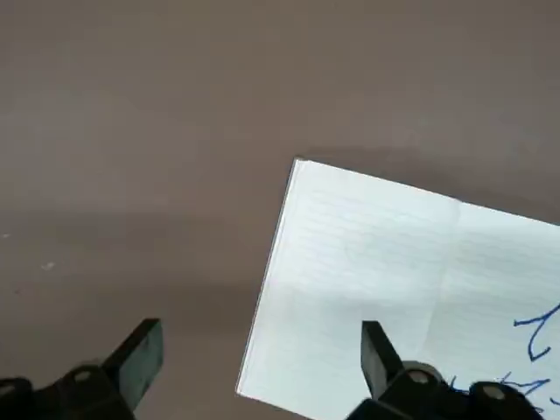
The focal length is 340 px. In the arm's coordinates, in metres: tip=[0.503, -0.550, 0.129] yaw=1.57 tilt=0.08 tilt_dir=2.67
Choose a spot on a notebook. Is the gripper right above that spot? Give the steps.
Notebook: at (458, 277)
Spot straight below the gripper: (269, 266)
Gap right in the picture: about 0.155 m
Gap up in the picture: about -0.008 m
Picture right, in the arm's axes = (cos(yaw), sin(yaw)) = (cos(1.57), sin(1.57)) = (0.001, 1.000)
Picture up, in the arm's axes = (-sin(yaw), cos(yaw)) = (-1.000, 0.001)
Move = gap right * picture right + gap up * picture up = 0.155 * (0.001, 1.000) + (-0.008) * (-1.000, 0.001) = (0.008, 0.155) m
New position = tip + move = (0.503, -0.550) + (0.008, 0.155) = (0.511, -0.395) m
Length of the move = sqrt(0.008^2 + 0.155^2) = 0.155 m
Lined up (within 0.02 m)? 0.155 >= 0.02, so no
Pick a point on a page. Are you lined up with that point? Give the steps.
Page: at (362, 247)
Spot straight below the gripper: (269, 266)
Gap right in the picture: about 0.077 m
Gap up in the picture: about 0.017 m
Picture right, in the arm's axes = (cos(yaw), sin(yaw)) = (cos(1.57), sin(1.57)) = (0.001, 1.000)
Picture up, in the arm's axes = (-sin(yaw), cos(yaw)) = (-1.000, 0.001)
Move = gap right * picture right + gap up * picture up = 0.077 * (0.001, 1.000) + 0.017 * (-1.000, 0.001) = (-0.017, 0.077) m
New position = tip + move = (0.503, -0.550) + (-0.017, 0.077) = (0.486, -0.473) m
Length of the move = sqrt((-0.017)^2 + 0.077^2) = 0.079 m
Lined up (within 0.02 m)? 0.079 >= 0.02, so no
